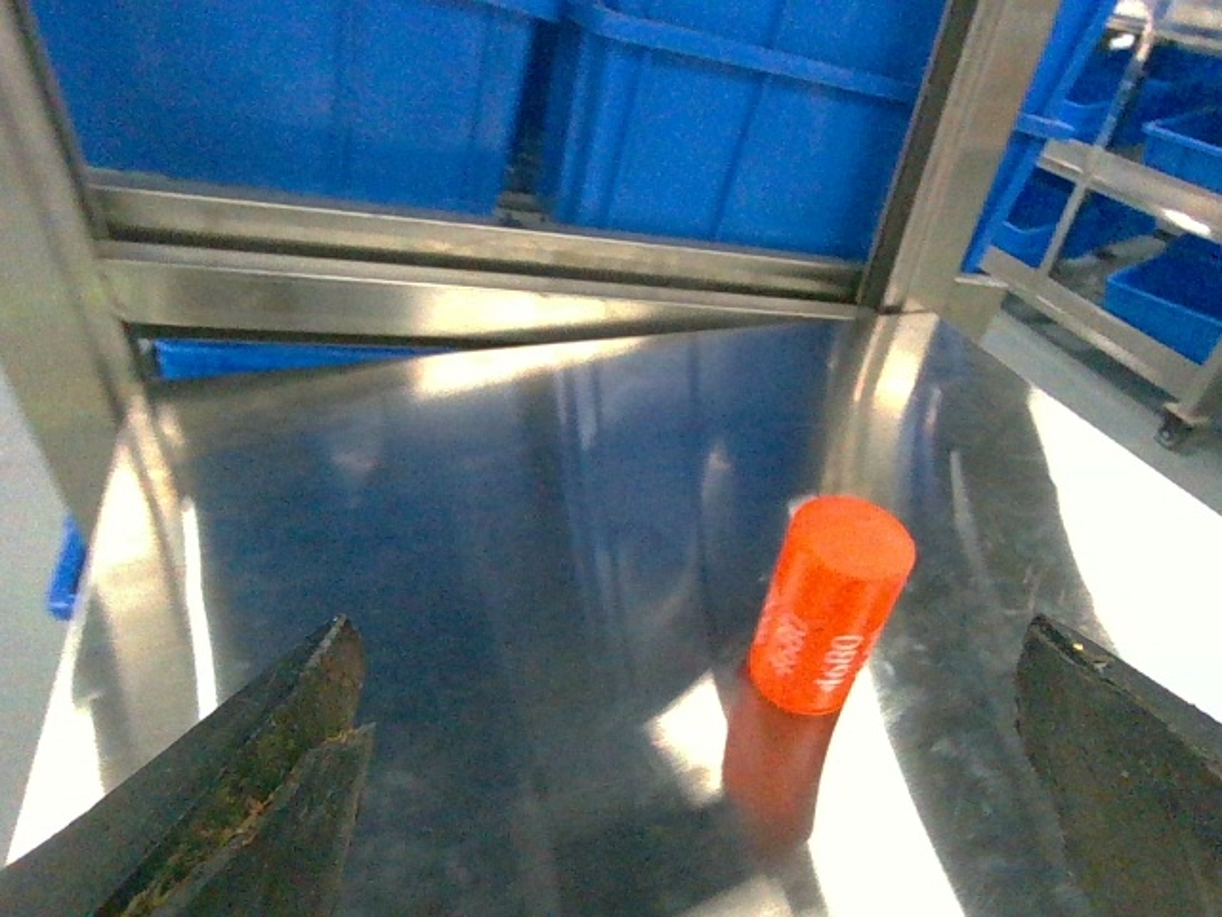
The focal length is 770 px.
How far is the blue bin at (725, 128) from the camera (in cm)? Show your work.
Physical span ≈ 15.2 cm
Edge pixels: (702, 239), (744, 43)
Apparent span = sqrt((744 - 702)^2 + (239 - 43)^2) = 200 px
Depth = focal length * physical span / apparent span = 770 * 15.2 / 200 = 58.5 cm
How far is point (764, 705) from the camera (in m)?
0.327
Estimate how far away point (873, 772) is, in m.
0.307
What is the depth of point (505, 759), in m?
0.295
